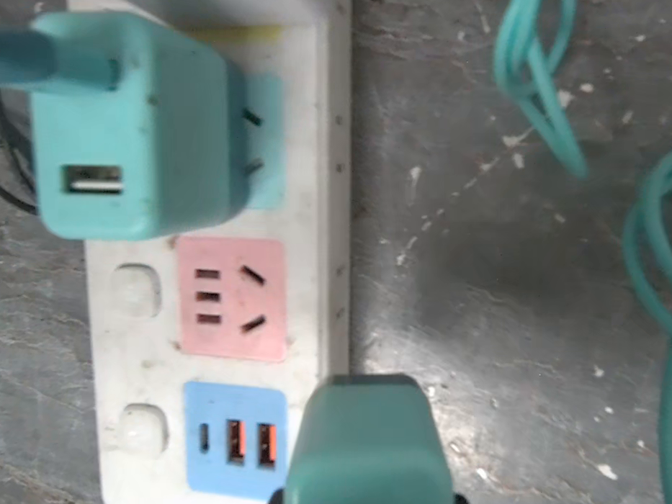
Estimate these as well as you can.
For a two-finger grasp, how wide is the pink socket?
3.3 centimeters

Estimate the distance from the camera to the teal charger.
9.0 centimeters

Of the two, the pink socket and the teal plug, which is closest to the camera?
the teal plug

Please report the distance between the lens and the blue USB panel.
15.1 centimeters

